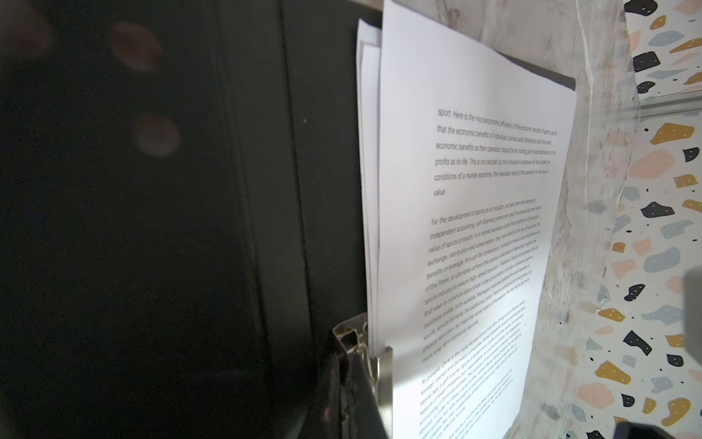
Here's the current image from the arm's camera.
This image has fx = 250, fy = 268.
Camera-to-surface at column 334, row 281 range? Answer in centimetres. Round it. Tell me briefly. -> Maybe 9 centimeters.
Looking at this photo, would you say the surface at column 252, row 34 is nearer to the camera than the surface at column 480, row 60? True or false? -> true
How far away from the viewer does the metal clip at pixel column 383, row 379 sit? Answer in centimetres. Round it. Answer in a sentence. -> That's 12 centimeters.
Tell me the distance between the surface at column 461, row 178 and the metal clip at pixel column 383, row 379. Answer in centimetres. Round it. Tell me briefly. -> 10 centimeters or so.
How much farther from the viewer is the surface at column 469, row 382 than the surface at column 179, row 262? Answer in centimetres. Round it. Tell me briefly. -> About 12 centimeters further away.
